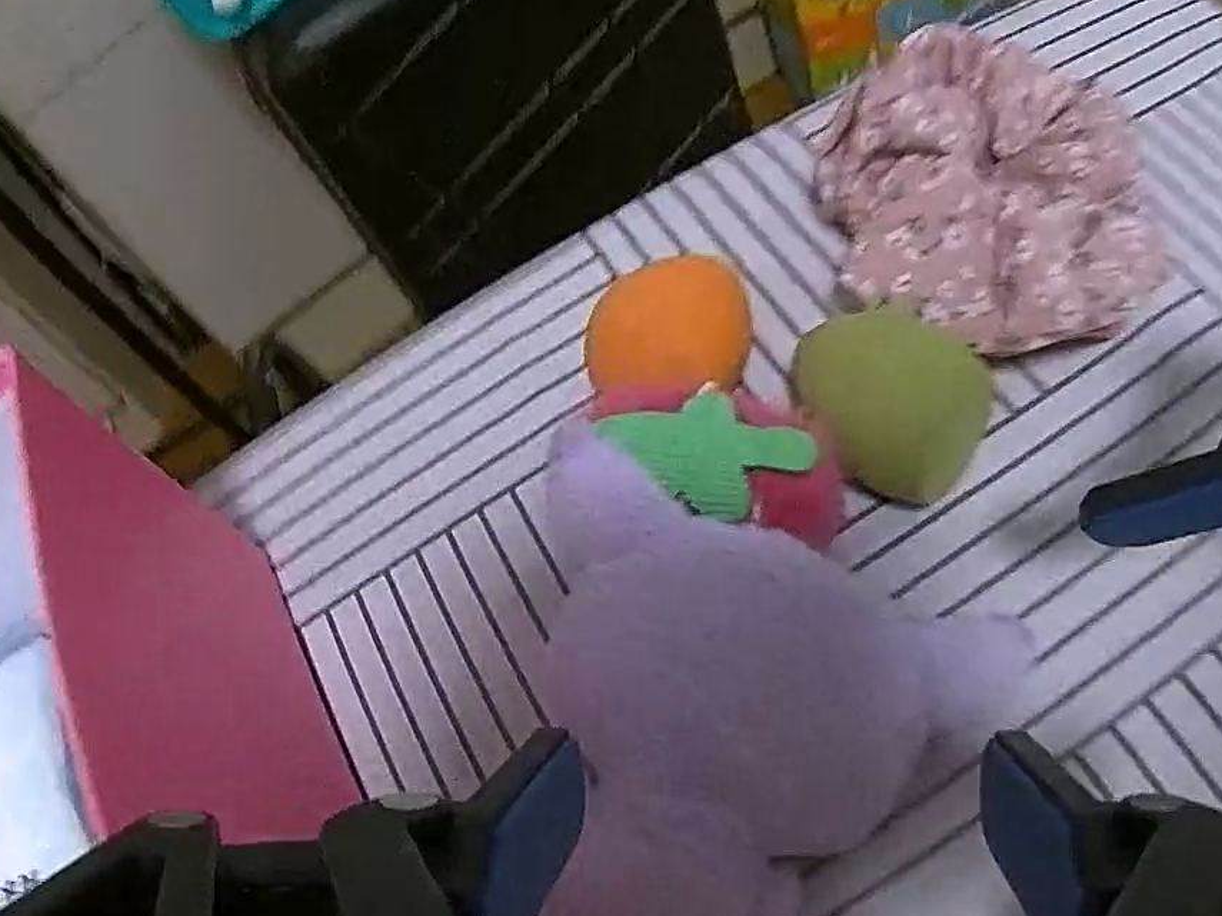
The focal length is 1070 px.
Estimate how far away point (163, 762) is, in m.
0.162
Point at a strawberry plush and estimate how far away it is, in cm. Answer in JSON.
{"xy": [745, 463], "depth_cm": 22.4}
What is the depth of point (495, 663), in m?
0.256
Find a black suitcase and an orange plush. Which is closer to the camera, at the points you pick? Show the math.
Black suitcase: at (505, 65), depth ≈ 73.8 cm
Orange plush: at (666, 322), depth ≈ 25.1 cm
Depths: 25.1 < 73.8
Answer: orange plush
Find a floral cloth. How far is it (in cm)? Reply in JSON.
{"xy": [991, 206], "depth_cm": 25.2}
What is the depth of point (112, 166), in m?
0.795
